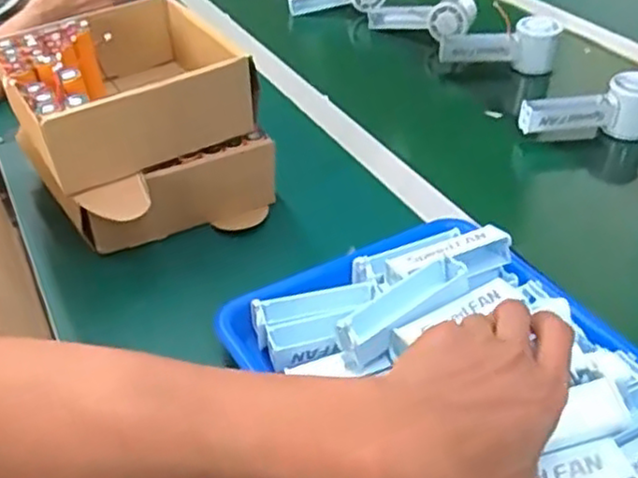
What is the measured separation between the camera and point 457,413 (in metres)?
0.312

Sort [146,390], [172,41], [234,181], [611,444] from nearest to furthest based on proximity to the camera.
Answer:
[146,390] < [611,444] < [234,181] < [172,41]

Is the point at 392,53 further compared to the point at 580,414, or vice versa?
the point at 392,53

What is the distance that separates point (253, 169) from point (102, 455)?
407 millimetres

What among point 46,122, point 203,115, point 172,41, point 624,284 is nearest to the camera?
point 46,122

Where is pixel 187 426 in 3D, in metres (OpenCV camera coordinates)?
(-0.054, 0.077, 0.283)

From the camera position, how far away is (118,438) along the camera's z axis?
27.9 centimetres

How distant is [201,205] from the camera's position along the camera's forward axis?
654 mm

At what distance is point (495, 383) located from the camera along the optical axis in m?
0.334

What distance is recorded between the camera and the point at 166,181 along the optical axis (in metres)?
0.623

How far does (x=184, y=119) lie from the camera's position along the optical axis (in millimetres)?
586

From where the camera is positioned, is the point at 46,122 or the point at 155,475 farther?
the point at 46,122

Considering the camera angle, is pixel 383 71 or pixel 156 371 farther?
pixel 383 71

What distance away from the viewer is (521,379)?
1.117 feet

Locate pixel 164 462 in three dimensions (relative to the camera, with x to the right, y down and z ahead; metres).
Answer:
(-0.065, 0.094, 0.286)

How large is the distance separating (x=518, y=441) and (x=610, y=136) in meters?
0.572

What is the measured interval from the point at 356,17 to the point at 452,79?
0.229 meters

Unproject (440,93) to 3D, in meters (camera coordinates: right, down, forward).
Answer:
(0.174, -0.210, 1.014)

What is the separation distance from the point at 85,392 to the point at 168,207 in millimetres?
371

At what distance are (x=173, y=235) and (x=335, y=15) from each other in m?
0.609

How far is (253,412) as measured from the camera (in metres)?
0.291

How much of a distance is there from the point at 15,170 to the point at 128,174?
290 mm

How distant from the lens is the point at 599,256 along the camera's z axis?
890mm
